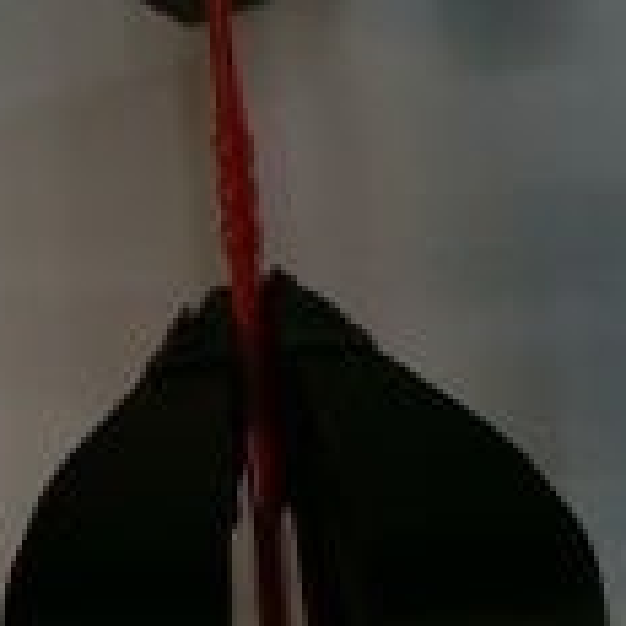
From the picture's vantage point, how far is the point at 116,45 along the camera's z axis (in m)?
0.212

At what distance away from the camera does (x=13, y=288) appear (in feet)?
0.734

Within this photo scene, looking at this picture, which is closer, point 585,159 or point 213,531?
point 213,531

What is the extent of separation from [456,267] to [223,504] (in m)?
0.125

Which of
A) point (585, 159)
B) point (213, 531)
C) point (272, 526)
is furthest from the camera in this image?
point (585, 159)

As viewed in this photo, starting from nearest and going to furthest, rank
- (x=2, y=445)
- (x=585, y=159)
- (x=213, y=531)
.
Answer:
(x=213, y=531) → (x=585, y=159) → (x=2, y=445)

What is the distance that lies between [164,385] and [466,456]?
0.037 m

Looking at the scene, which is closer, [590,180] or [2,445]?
[590,180]

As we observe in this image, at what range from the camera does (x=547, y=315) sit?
0.195 metres

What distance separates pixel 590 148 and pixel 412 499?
4.94 inches

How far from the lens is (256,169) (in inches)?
8.12

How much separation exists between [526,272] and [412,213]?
27mm

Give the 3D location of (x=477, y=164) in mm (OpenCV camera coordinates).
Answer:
(37, -25, 195)

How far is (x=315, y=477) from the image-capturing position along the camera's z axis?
0.316ft

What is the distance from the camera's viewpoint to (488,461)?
0.087 meters

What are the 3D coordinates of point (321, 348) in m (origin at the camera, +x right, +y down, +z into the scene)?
(0.001, 0.003, 0.112)

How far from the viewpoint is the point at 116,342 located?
0.716ft

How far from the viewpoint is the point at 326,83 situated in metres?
0.201

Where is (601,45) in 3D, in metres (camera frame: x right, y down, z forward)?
(0.062, -0.044, 0.188)

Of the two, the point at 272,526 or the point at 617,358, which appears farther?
the point at 617,358

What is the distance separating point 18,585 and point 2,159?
16.9 cm

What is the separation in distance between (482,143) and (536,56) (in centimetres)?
1.8

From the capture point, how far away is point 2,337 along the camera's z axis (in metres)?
0.226
